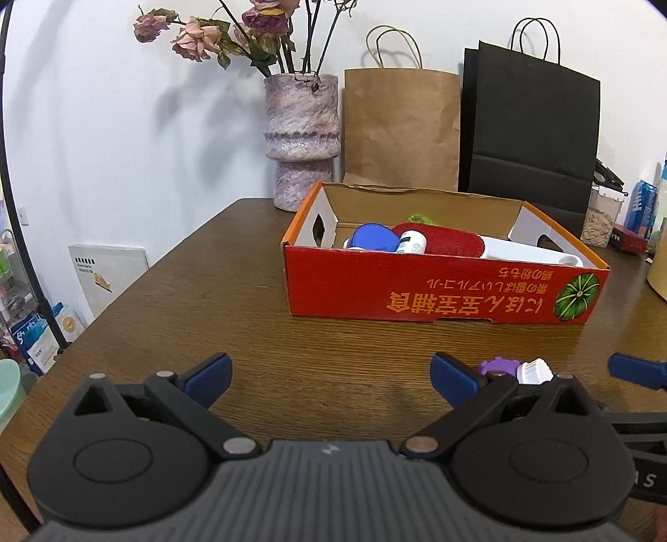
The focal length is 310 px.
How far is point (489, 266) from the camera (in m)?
0.232
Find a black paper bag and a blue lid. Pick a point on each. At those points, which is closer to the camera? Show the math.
Black paper bag: pixel (530, 138), depth ~ 39.5 cm
Blue lid: pixel (373, 238), depth ~ 32.1 cm
Comparison: 32.1 < 39.5
Closer: blue lid
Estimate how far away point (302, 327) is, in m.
0.267
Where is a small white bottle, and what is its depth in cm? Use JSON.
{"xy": [411, 243], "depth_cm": 30.5}
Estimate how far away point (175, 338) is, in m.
0.247
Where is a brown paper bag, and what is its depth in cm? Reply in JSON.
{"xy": [400, 129], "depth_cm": 47.2}
